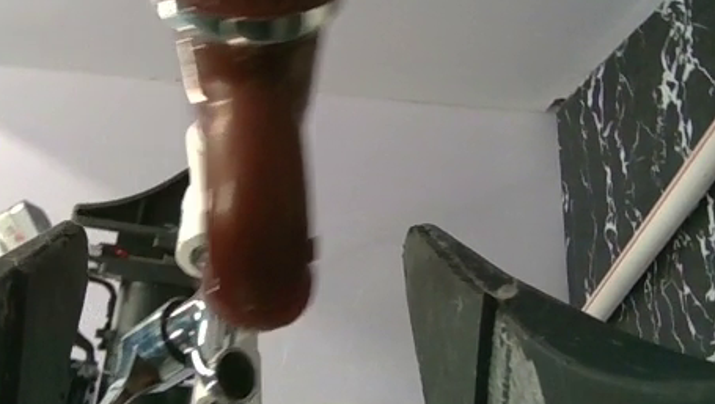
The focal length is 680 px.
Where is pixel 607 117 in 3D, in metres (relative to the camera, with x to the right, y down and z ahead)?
(0.273, -0.095, 0.784)

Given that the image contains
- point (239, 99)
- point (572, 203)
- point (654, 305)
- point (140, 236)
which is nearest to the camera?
point (239, 99)

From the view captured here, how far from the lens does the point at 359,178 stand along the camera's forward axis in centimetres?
92.5

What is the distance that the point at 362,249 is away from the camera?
0.904 m

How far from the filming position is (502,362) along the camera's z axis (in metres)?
0.091

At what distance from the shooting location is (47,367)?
11.9 cm

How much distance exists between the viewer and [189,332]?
0.251 m

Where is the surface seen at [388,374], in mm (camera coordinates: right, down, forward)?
(36, 214, 873)

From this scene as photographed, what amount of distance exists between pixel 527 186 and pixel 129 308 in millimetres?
675

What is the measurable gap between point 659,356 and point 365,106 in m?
0.885

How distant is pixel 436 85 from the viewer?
3.038ft

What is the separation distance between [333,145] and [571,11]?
0.344 m

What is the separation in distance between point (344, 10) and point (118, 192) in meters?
0.382

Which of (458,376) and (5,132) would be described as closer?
(458,376)

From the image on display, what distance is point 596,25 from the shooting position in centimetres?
76.4

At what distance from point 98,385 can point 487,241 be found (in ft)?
2.021

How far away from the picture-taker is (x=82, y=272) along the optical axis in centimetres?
14.2

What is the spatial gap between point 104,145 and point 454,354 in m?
0.859

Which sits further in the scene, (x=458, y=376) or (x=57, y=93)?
(x=57, y=93)

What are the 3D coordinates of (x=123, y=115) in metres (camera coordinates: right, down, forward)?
(-0.322, -0.118, 0.899)

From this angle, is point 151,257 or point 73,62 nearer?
point 151,257

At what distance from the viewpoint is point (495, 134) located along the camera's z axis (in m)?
0.969

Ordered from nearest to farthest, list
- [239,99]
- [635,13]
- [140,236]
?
[239,99], [140,236], [635,13]
